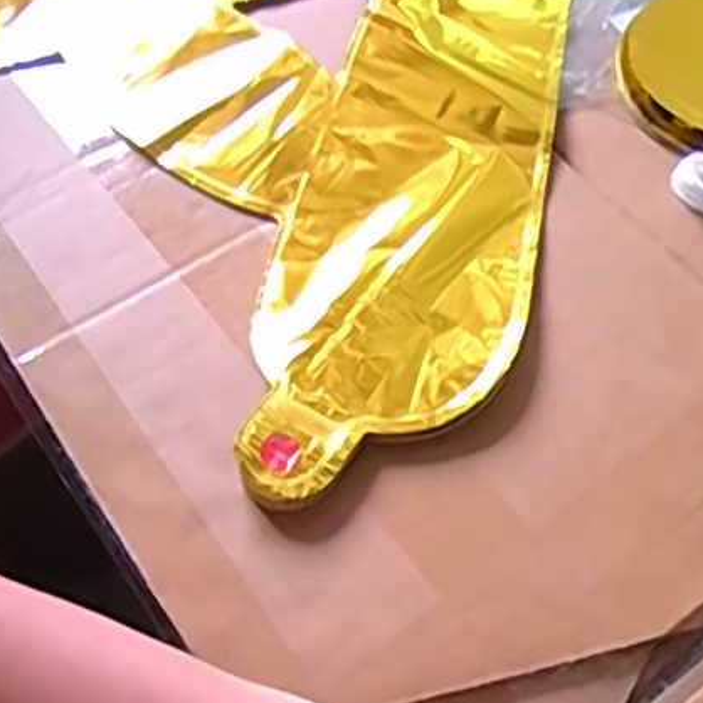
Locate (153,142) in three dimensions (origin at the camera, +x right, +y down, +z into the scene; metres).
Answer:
(-0.094, -0.100, 0.475)

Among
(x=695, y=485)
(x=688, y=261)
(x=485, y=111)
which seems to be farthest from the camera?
(x=485, y=111)

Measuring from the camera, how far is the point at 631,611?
34.7cm

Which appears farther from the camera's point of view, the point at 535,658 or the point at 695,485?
the point at 695,485

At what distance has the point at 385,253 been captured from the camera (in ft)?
1.395

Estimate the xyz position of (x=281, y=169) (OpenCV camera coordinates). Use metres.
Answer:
(-0.032, -0.085, 0.466)

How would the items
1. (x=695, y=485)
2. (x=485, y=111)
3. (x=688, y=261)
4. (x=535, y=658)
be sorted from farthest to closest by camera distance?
(x=485, y=111) > (x=688, y=261) > (x=695, y=485) > (x=535, y=658)

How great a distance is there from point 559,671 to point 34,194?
1.004 feet

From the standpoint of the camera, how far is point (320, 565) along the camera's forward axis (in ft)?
1.173

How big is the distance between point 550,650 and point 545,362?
11.2 centimetres

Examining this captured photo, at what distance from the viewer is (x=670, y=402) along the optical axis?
0.391 m

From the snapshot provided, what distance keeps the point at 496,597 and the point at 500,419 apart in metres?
0.069

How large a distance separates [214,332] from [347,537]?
0.105 meters

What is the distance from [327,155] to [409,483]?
0.171 meters

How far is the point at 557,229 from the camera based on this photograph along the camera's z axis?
439 mm

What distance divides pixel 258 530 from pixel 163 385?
0.073 meters

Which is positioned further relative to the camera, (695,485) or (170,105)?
(170,105)

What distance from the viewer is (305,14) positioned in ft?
1.747

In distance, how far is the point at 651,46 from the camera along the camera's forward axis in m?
0.498

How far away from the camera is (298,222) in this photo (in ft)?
1.461

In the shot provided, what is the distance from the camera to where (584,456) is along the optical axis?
0.377 m

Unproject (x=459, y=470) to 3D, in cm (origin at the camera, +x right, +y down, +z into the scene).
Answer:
(4.0, 4.4, 37.6)

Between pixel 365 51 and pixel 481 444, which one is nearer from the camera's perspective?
pixel 481 444
